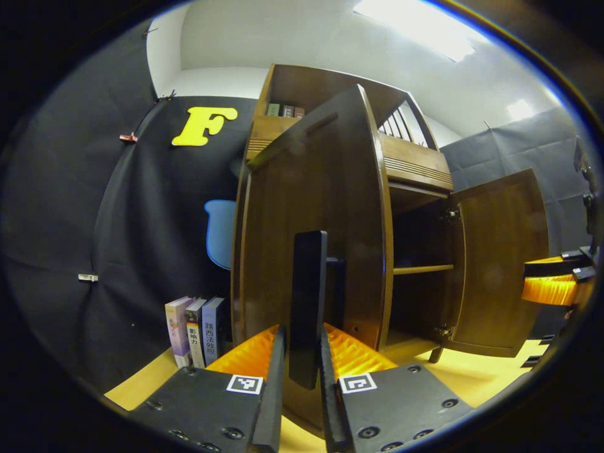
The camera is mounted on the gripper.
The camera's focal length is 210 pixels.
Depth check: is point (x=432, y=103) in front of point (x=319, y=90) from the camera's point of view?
No.

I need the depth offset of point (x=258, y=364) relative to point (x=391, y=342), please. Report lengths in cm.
-41.8

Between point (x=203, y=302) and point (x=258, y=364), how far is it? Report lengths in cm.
50.4

